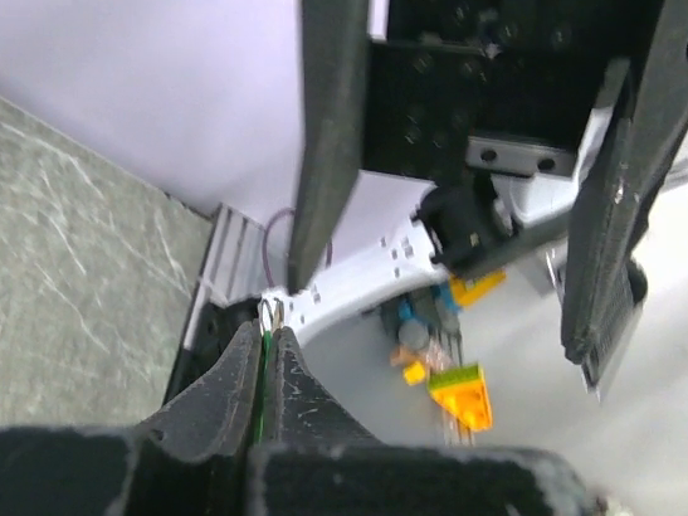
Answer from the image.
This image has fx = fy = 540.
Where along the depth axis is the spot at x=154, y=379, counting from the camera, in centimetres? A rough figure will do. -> 62
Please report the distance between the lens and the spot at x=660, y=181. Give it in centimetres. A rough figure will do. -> 14
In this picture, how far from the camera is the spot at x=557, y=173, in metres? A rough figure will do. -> 0.20
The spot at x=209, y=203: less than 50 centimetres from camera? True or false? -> false
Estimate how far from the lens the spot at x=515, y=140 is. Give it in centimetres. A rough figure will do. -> 20
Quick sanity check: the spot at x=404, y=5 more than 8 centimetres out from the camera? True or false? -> true
